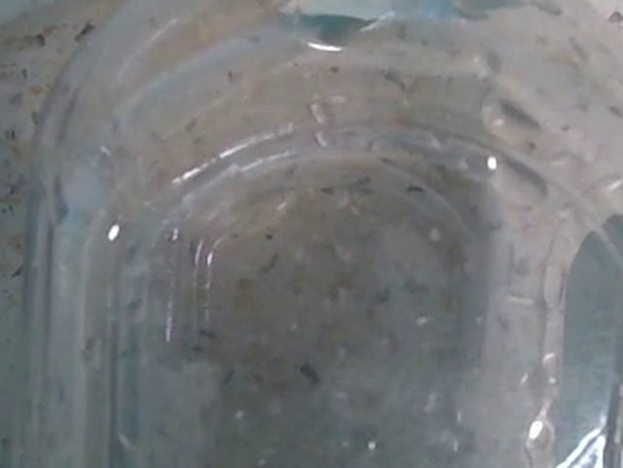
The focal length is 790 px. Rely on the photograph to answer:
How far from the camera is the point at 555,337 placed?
67 millimetres

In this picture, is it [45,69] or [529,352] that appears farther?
[45,69]

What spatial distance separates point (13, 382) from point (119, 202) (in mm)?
56

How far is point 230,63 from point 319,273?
2.0 centimetres

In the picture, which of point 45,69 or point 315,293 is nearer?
point 315,293

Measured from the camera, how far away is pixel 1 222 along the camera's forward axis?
111mm

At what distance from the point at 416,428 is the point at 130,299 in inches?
1.05

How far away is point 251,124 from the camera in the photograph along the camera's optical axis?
0.067 meters

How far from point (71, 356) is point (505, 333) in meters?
0.037

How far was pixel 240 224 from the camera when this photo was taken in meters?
0.067

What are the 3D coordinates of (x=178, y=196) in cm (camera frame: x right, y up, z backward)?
(-1.1, 0.3, -6.7)

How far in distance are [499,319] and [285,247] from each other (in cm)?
1.9

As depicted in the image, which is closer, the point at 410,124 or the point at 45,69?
the point at 410,124

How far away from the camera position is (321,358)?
66mm

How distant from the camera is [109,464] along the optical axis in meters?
0.066

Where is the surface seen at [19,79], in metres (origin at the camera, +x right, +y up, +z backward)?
(-0.041, 0.022, -0.111)

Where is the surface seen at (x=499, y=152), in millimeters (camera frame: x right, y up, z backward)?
(16, 7, -67)

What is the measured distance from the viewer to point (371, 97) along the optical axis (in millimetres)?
67

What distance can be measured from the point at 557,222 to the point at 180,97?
3.5cm

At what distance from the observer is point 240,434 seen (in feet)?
0.216

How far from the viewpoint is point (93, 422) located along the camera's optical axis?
0.219ft
